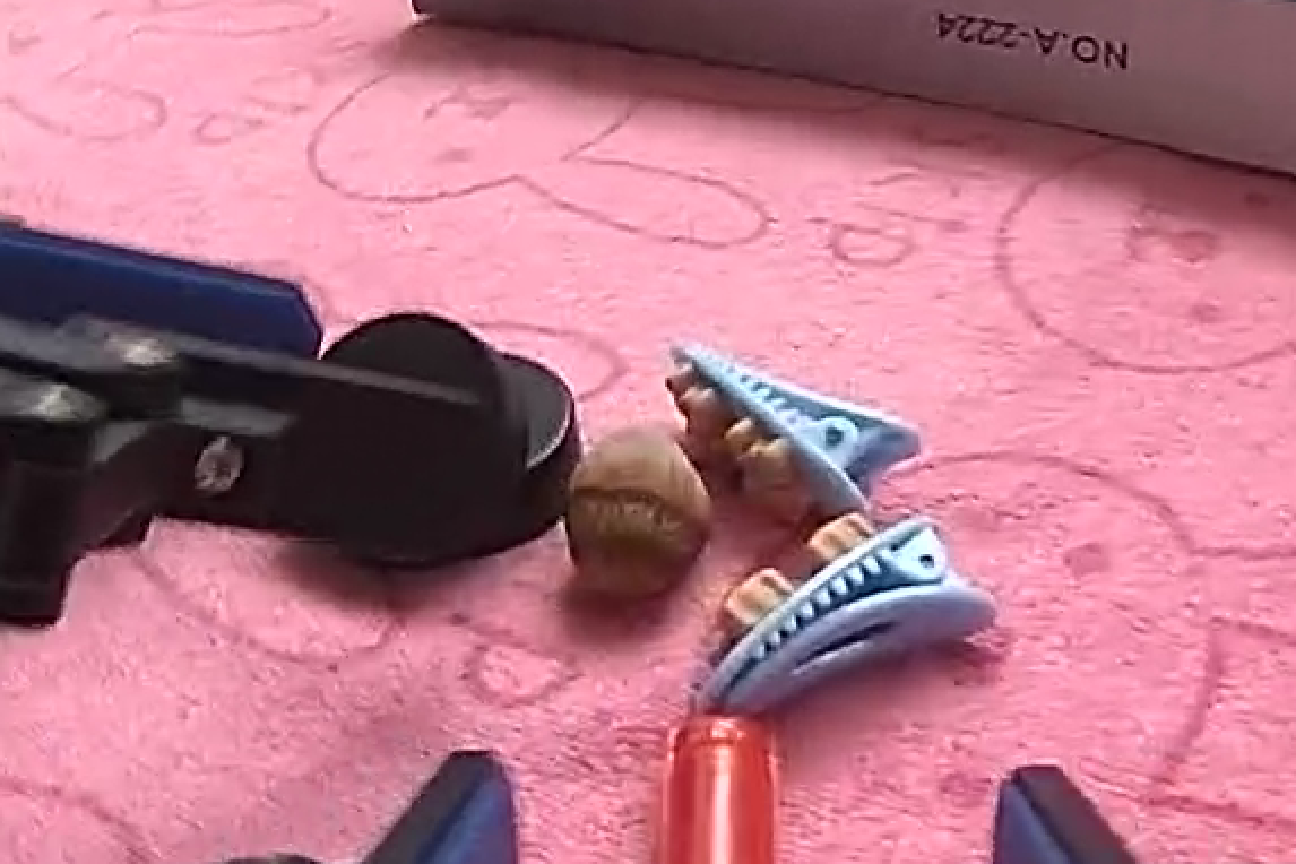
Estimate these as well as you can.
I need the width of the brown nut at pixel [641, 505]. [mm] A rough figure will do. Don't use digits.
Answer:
Eighteen millimetres.
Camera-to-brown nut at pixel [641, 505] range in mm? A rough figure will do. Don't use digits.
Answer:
Two hundred seven millimetres.
